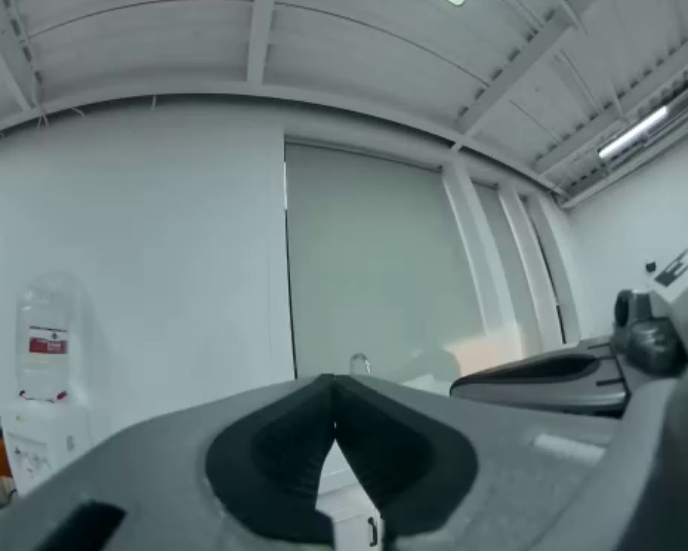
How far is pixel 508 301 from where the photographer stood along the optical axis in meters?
1.598

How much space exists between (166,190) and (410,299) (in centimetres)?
157.6

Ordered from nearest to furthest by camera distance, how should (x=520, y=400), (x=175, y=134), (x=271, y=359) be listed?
(x=520, y=400) < (x=271, y=359) < (x=175, y=134)

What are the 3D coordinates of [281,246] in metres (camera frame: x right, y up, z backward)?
(-0.309, 0.144, -1.080)

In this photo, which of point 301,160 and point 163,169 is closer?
point 163,169

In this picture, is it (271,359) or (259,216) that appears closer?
(271,359)

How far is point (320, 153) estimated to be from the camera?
1552mm

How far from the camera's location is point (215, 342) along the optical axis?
841mm

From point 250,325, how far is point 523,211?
9.550 ft

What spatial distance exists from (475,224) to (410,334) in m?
1.127

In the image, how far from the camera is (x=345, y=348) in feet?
3.903

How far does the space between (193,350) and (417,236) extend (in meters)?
1.577

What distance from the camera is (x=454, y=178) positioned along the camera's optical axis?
188.1 centimetres

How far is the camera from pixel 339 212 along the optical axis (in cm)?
144.6

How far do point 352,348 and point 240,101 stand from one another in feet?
6.047

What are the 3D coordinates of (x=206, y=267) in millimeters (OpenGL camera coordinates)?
(-625, 35, -914)

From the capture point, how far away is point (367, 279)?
1368 mm

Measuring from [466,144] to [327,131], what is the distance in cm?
136.1

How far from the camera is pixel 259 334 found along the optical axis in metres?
0.922

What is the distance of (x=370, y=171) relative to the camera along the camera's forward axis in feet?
5.505

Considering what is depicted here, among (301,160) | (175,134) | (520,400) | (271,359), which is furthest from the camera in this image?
(301,160)

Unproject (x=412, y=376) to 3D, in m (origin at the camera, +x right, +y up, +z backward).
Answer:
(0.417, -0.620, -1.278)
